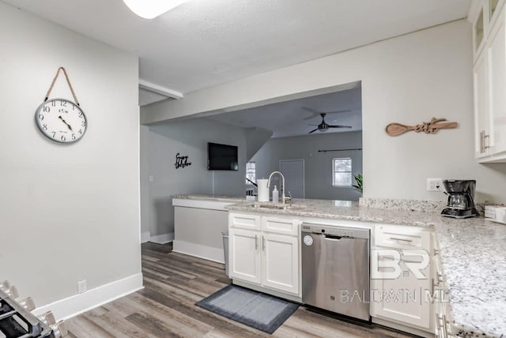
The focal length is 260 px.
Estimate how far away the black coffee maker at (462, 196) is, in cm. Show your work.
Edge pixels: (459, 179), (459, 218)
True size ≈ 29.2 cm
Size in pixels = 218 − 179 = 39 px
Distance = focal length × true size ÷ size in pixels = 260 × 29.2 ÷ 39 = 194.7 cm
